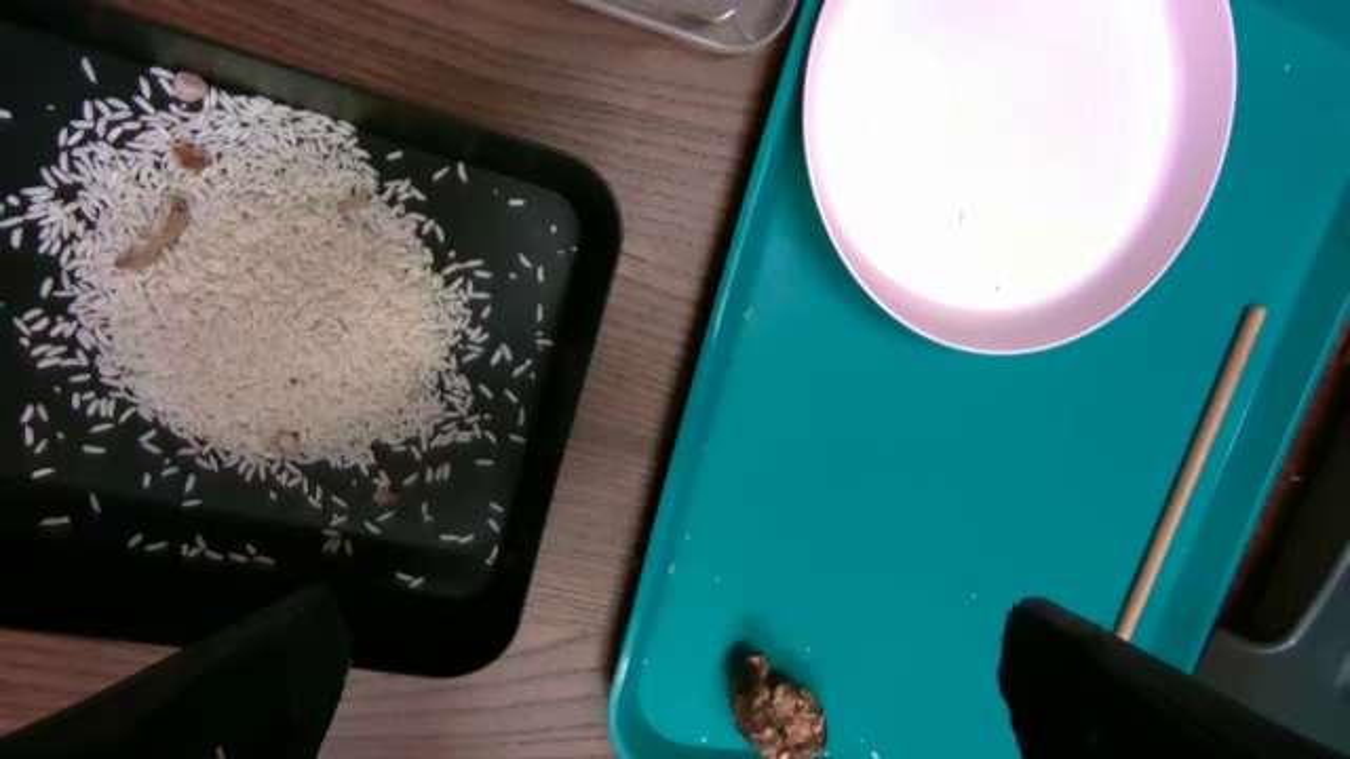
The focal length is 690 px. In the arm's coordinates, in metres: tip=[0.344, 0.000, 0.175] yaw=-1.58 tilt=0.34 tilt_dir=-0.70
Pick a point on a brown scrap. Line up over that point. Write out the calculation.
Brown scrap: pixel (133, 260)
Going straight down, the gripper lands at: (580, 393)
Offset right in the image ≈ -0.144 m
Offset up in the image ≈ 0.045 m
Image right, in the arm's axes = (cos(yaw), sin(yaw)) = (cos(-1.58), sin(-1.58)) = (-0.009, -1.000)
Image up, in the arm's axes = (-sin(yaw), cos(yaw)) = (1.000, -0.009)
Move = offset right · image right + offset up · image up = -0.144 · (-0.009, -1.000) + 0.045 · (1.000, -0.009) = (0.046, 0.144) m
Target = tip + move = (0.344, 0.000) + (0.046, 0.144) = (0.390, 0.144) m
Length of the move = √(0.046² + 0.144²) = 0.151 m
Already lined up (within 0.02 m)? 0.151 ≥ 0.02, so no
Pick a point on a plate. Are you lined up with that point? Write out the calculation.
Plate: pixel (1019, 123)
Going straight down, the gripper lands at: (580, 393)
Offset right in the image ≈ 0.183 m
Offset up in the image ≈ 0.103 m
Image right, in the arm's axes = (cos(yaw), sin(yaw)) = (cos(-1.58), sin(-1.58)) = (-0.009, -1.000)
Image up, in the arm's axes = (-sin(yaw), cos(yaw)) = (1.000, -0.009)
Move = offset right · image right + offset up · image up = 0.183 · (-0.009, -1.000) + 0.103 · (1.000, -0.009) = (0.101, -0.184) m
Target = tip + move = (0.344, 0.000) + (0.101, -0.184) = (0.445, -0.184) m
Length of the move = √(0.101² + (-0.184)²) = 0.210 m
Lined up (within 0.02 m)? 0.210 ≥ 0.02, so no
